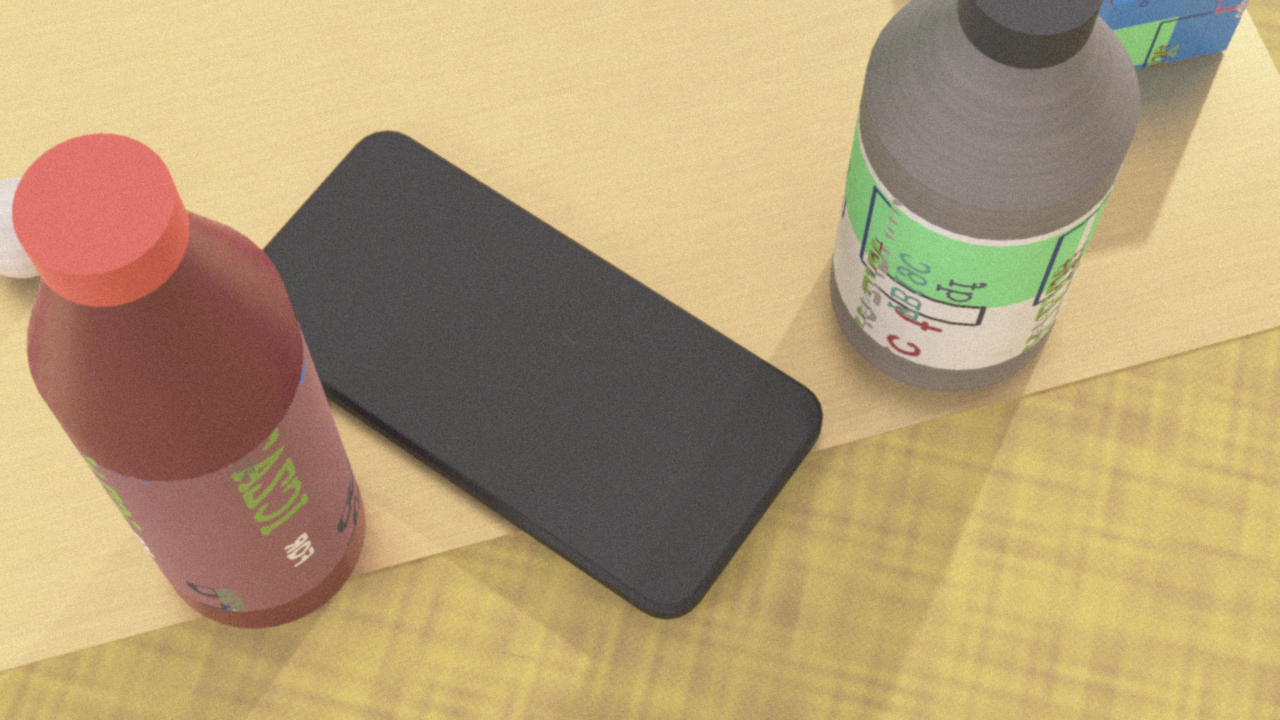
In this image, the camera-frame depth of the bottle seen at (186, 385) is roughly 15.5 in.
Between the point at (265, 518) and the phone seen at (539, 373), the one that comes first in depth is the point at (265, 518).
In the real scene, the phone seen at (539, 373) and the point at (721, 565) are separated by 2.9 in, point to point.
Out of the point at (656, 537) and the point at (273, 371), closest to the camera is the point at (273, 371).
